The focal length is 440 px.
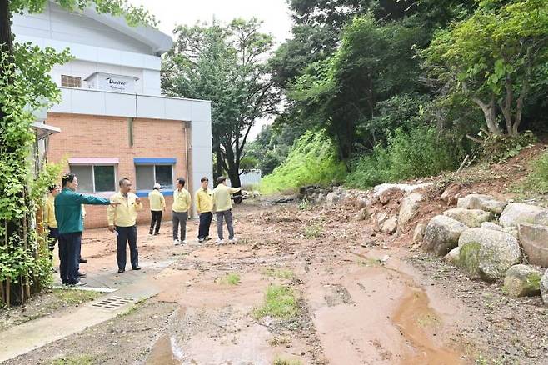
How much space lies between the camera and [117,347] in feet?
14.1

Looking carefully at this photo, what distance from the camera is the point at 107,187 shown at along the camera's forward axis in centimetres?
1628

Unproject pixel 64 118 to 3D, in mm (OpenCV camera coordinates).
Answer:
(-7285, -2216, 15289)

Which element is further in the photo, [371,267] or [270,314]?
[371,267]

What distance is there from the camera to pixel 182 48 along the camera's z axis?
2888 centimetres

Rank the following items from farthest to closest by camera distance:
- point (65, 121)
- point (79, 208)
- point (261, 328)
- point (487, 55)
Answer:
point (65, 121) → point (487, 55) → point (79, 208) → point (261, 328)

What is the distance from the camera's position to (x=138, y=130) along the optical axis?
17.0 meters

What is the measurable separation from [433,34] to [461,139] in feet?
16.9

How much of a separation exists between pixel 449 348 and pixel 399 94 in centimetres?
1434

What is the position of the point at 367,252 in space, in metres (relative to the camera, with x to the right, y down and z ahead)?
(1.77, 1.31, 8.30)

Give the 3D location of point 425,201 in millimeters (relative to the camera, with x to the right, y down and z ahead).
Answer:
(3065, 380, 8914)

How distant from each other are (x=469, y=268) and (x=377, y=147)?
10486 millimetres

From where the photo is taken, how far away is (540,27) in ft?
28.3

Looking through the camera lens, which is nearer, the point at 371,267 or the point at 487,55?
the point at 371,267

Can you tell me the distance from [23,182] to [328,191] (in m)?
14.1

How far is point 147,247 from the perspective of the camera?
36.2 ft

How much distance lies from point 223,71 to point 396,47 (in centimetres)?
1117

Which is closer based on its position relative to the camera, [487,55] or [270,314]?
[270,314]

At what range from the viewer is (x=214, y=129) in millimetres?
24516

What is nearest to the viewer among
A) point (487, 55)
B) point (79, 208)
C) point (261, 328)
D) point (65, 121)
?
point (261, 328)

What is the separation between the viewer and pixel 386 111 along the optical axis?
53.6 ft

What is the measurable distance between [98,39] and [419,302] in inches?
781

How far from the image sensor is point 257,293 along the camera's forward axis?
19.8 ft
